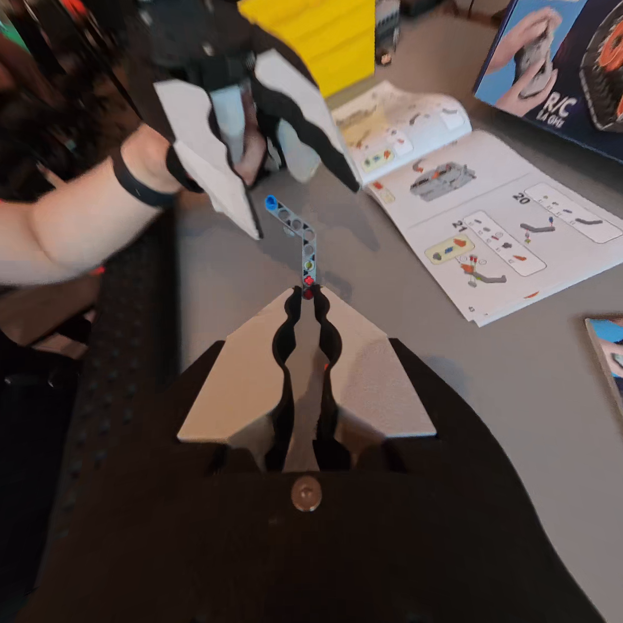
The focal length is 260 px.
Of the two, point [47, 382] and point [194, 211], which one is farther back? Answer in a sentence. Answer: Point [194, 211] is the farther one.
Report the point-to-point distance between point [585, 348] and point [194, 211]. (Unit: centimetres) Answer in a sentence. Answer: That's roughly 41.4 cm.
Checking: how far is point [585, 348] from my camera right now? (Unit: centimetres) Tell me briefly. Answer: 15.6 cm, roughly.
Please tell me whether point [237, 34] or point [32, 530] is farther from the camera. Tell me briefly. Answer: Probably point [32, 530].
